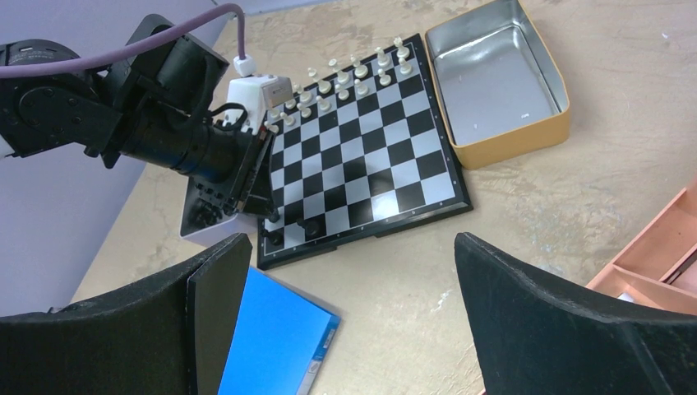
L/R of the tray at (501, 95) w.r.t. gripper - right
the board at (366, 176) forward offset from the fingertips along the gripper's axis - 22.1 centimeters
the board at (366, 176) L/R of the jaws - right
